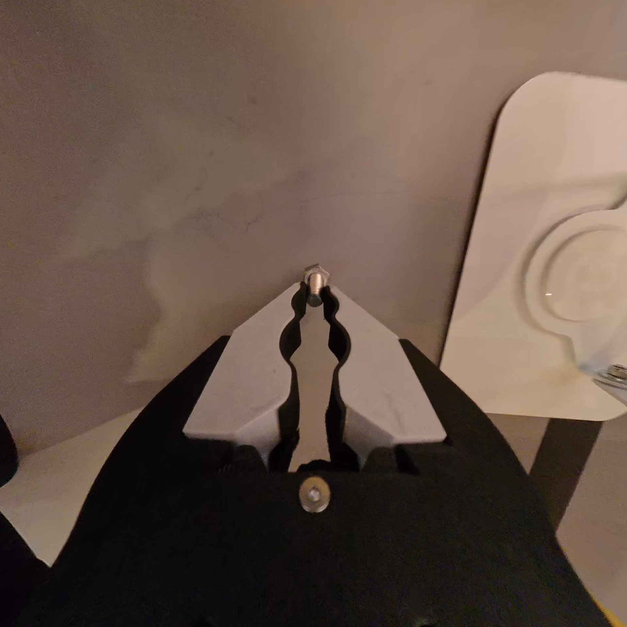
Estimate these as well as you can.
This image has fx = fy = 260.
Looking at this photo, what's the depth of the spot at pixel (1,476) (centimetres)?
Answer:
20.7
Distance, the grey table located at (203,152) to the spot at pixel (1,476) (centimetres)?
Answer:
29.2
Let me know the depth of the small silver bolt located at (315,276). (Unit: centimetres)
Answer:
14.8
